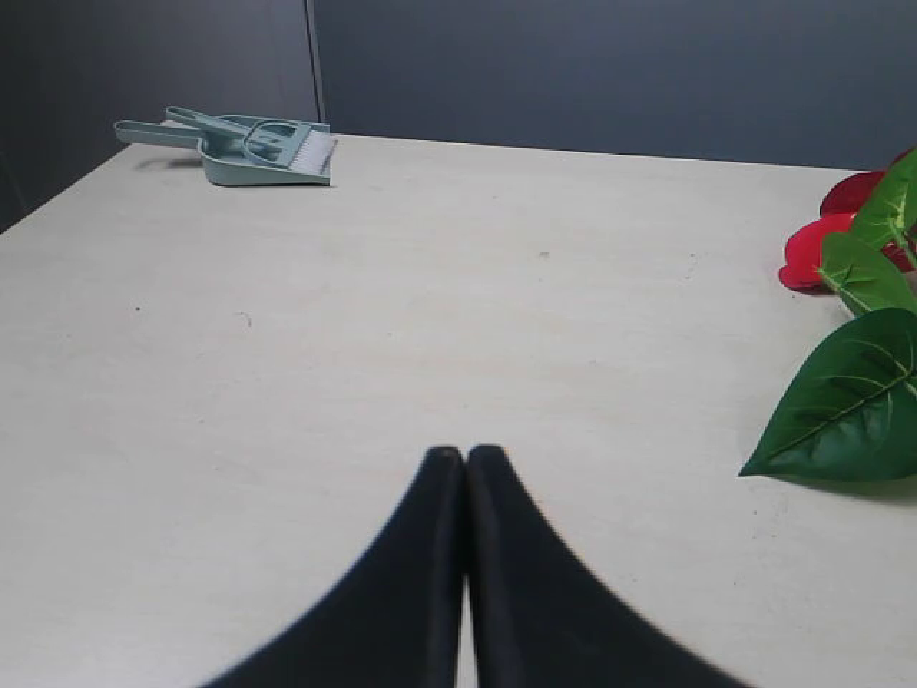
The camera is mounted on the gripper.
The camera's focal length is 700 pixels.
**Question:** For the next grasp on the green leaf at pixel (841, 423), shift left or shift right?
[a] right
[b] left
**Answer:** a

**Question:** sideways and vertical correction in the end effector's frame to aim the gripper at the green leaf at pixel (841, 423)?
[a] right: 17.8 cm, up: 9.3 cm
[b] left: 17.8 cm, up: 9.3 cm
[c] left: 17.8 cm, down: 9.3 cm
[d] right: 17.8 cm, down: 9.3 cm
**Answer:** d

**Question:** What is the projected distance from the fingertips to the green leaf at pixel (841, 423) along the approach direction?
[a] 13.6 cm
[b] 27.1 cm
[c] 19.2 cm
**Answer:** c

